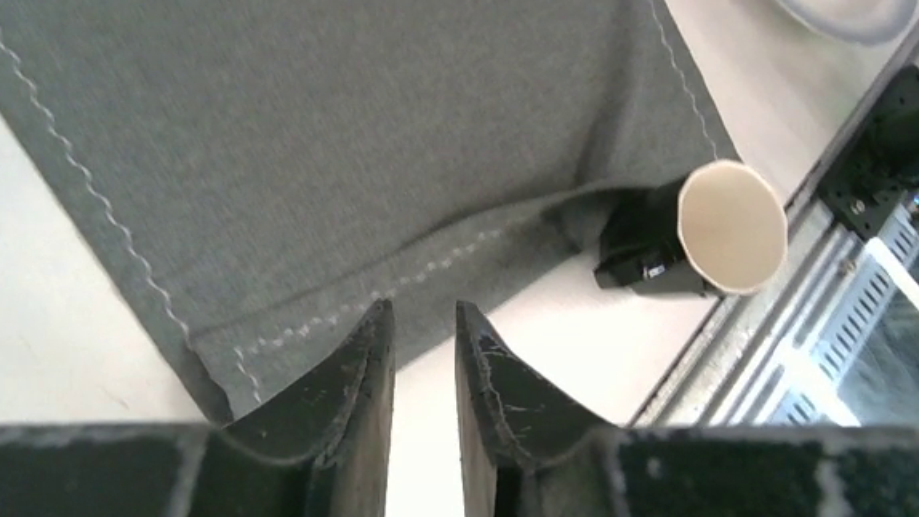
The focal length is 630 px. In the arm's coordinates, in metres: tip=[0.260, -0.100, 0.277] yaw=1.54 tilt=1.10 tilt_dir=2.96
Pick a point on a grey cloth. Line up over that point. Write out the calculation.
Grey cloth: at (308, 84)
Spot straight below the gripper: (312, 349)
Gap right in the picture ~ -0.010 m
Gap up in the picture ~ 0.181 m
Picture right, in the arm's axes = (cos(yaw), sin(yaw)) = (cos(1.54), sin(1.54)) = (0.031, 1.000)
Picture up, in the arm's axes = (-sin(yaw), cos(yaw)) = (-1.000, 0.031)
Move = gap right * picture right + gap up * picture up = -0.010 * (0.031, 1.000) + 0.181 * (-1.000, 0.031) = (-0.181, -0.004) m
Goal = tip + move = (0.260, -0.100) + (-0.181, -0.004) = (0.079, -0.104) m
Distance to move = sqrt((-0.181)**2 + (-0.004)**2) = 0.181 m
Lined up already (within 0.02 m)? 0.181 >= 0.02, so no
